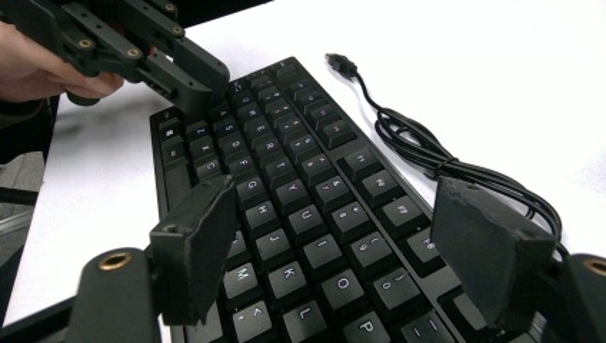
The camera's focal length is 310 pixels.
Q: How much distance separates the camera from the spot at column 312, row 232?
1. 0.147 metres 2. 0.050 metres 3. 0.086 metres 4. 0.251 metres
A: 1
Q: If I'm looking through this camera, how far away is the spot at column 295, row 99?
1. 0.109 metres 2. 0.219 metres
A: 2
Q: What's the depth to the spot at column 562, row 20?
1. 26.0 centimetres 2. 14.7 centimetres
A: 1
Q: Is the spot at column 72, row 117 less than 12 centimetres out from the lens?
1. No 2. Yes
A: 1
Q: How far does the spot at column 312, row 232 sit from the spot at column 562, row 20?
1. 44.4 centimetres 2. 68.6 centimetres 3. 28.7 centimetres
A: 3
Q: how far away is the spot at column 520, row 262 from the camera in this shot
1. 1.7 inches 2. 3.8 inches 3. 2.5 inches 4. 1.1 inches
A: 3
